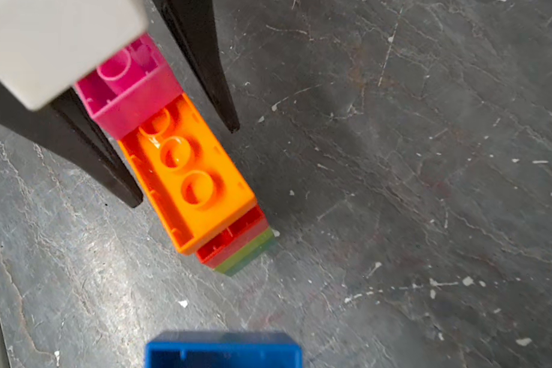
(1) Relative to the photo, should the pink block seen at (128, 89) be pushed down or up so it arrives at the orange brick seen at (188, 176)? Return JSON.
Solution: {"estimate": "down"}
(2) Based on the photo, is the orange brick seen at (188, 176) narrow enough to grip with fingers that open to 1.8 cm? Return JSON.
Solution: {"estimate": false}
(3) answer left or right: which way must the orange brick seen at (188, 176) move to be horizontally centred in the image? Return JSON.
Solution: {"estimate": "right"}
